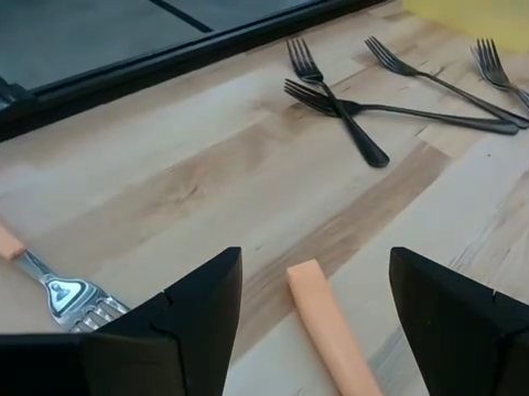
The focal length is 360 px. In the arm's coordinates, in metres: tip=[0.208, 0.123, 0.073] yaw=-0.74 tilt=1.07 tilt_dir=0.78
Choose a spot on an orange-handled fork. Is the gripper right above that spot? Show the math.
Orange-handled fork: at (326, 323)
Going straight down, the gripper lands at: (287, 355)
Offset right in the image ≈ 0.018 m
Offset up in the image ≈ 0.013 m
Image right, in the arm's axes = (cos(yaw), sin(yaw)) = (cos(-0.74), sin(-0.74)) = (0.738, -0.674)
Image up, in the arm's axes = (-sin(yaw), cos(yaw)) = (0.674, 0.738)
Move = offset right * image right + offset up * image up = 0.018 * (0.738, -0.674) + 0.013 * (0.674, 0.738) = (0.022, -0.003) m
Goal = tip + move = (0.208, 0.123) + (0.022, -0.003) = (0.230, 0.120) m
Distance to move = sqrt(0.022^2 + (-0.003)^2) = 0.022 m
Lined up (within 0.02 m)? 0.022 >= 0.02, so no
